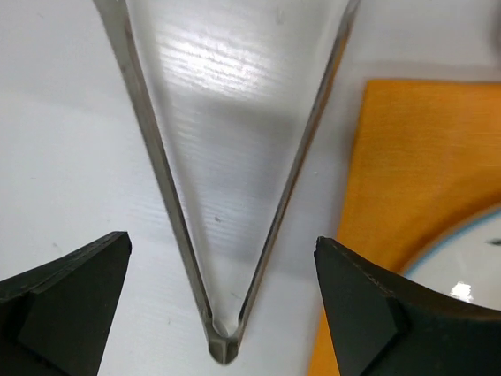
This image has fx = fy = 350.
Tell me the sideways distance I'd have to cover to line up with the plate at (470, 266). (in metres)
From here, 0.137m right.
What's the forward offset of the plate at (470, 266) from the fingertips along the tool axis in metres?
About 0.013m, forward only.
